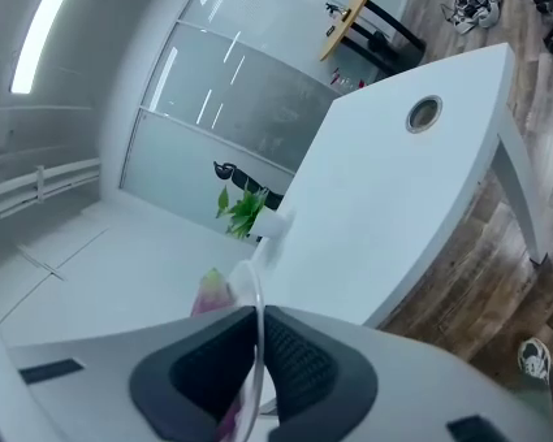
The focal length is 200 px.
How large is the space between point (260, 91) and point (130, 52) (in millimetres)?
1618

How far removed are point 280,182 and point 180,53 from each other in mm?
1877

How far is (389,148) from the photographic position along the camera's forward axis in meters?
0.288

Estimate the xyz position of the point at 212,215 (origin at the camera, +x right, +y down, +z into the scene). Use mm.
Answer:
(-810, -72, 2412)

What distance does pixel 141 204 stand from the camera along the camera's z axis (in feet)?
7.309

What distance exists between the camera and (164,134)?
6.355ft

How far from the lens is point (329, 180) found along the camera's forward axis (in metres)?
0.457

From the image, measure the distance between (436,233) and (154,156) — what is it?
2.582m

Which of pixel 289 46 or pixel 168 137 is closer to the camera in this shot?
pixel 289 46

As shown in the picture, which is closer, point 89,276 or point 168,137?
point 89,276

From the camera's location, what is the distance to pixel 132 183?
212.6cm

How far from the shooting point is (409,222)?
0.214 metres

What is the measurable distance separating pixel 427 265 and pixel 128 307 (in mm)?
1842

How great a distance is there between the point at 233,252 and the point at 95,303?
1.571 m

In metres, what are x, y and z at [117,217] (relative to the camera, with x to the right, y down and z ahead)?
(-1.942, -0.026, 1.989)

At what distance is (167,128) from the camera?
1910 mm

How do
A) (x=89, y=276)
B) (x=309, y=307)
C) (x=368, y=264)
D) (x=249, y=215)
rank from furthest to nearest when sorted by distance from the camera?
(x=89, y=276), (x=249, y=215), (x=309, y=307), (x=368, y=264)

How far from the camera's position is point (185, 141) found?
200.1 cm

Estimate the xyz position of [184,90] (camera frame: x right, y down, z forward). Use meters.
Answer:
(-0.996, -1.432, 1.761)

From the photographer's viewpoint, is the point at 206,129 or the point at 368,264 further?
the point at 206,129

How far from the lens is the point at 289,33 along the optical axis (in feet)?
5.227

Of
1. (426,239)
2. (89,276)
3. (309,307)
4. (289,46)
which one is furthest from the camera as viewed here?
(289,46)

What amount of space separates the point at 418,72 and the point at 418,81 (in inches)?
1.09
